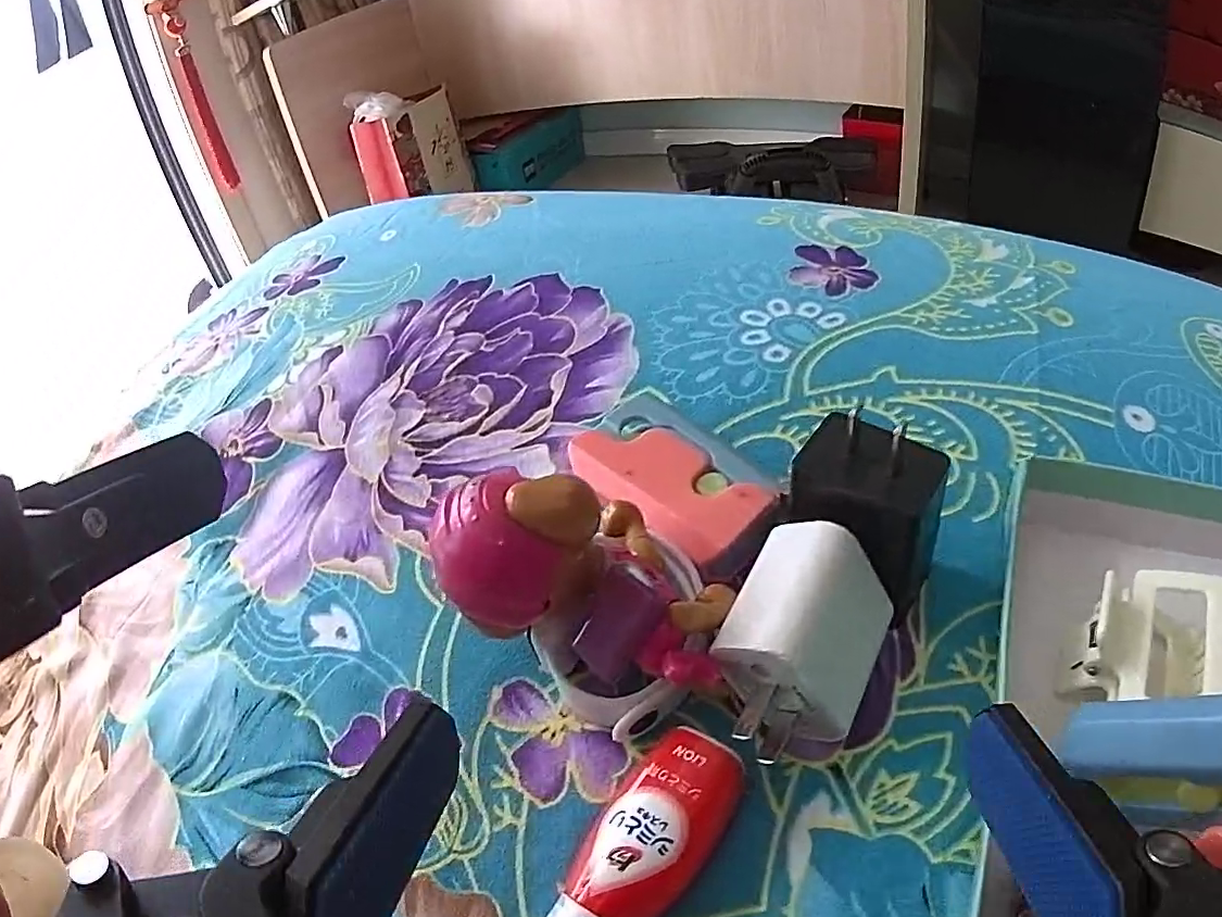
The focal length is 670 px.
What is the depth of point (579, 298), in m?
0.315
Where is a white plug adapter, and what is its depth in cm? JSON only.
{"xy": [807, 628], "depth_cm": 15.2}
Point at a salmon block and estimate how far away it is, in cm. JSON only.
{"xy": [666, 485], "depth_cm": 20.9}
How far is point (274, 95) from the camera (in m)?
0.974
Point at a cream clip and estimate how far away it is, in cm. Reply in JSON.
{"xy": [1154, 638], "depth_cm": 14.9}
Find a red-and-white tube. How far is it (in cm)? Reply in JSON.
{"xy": [644, 855], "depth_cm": 14.0}
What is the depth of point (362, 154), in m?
1.106
